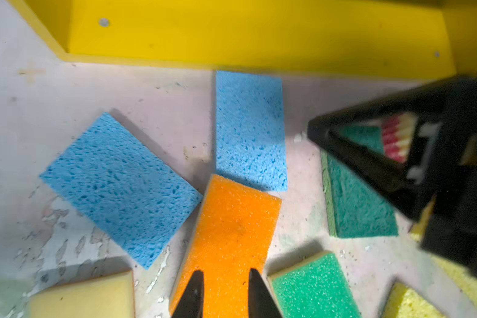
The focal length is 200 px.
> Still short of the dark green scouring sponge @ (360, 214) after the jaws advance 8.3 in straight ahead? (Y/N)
N.
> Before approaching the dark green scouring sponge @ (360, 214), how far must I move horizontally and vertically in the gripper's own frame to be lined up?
Right 6 in, down 2 in.
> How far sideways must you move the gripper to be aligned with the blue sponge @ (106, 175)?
Left 4 in.
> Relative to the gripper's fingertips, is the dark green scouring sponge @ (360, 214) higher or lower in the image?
Higher.
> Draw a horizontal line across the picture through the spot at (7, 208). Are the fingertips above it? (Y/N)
N.
